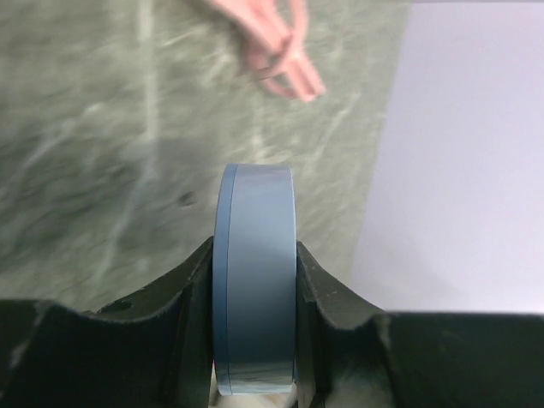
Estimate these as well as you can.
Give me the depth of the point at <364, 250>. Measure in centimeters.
The point at <364, 250> sits about 82.2 cm away.
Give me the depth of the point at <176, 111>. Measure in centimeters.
The point at <176, 111> sits about 19.1 cm away.
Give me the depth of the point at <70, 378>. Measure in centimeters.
The point at <70, 378> sits about 4.2 cm away.
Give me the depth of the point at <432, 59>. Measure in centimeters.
The point at <432, 59> sits about 67.5 cm away.
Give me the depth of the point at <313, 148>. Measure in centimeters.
The point at <313, 148> sits about 39.6 cm away.
